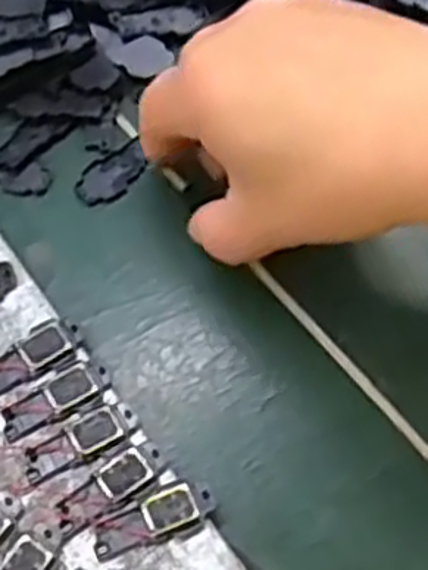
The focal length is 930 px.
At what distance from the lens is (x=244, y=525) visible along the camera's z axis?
295 mm

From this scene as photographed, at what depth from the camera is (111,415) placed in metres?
0.297

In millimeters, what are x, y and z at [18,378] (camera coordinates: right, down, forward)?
(-65, 31, 307)

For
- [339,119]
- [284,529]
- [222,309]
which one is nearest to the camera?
[339,119]

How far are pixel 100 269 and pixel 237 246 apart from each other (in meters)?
0.059

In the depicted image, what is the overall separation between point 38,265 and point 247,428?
9.5 cm

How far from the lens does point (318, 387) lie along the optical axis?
0.317 m

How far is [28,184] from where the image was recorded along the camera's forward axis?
34.8 centimetres

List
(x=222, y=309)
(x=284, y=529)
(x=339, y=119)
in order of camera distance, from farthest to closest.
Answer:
(x=222, y=309) → (x=284, y=529) → (x=339, y=119)

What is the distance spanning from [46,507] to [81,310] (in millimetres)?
72

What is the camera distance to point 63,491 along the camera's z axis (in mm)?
290

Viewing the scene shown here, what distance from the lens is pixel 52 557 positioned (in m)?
0.278

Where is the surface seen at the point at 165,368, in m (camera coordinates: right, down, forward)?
(-0.017, 0.029, 0.318)

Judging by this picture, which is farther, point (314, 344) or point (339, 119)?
point (314, 344)

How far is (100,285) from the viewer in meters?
0.331

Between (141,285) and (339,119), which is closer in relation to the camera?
(339,119)

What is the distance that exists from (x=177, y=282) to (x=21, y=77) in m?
0.101

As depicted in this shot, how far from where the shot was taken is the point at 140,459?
29.4 cm

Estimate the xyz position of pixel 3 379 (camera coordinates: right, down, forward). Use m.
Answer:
(-0.070, 0.032, 0.307)

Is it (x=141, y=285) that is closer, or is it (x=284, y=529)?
(x=284, y=529)

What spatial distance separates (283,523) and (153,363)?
0.226ft

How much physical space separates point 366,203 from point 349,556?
0.112 metres

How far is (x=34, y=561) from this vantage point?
277mm
